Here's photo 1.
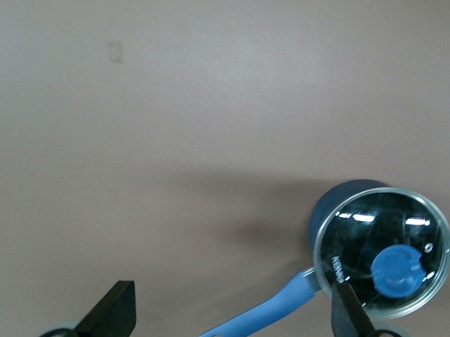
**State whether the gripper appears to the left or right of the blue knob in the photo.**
left

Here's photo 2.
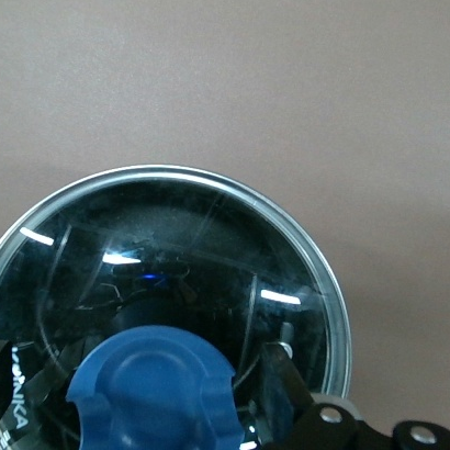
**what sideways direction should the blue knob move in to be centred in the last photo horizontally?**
right

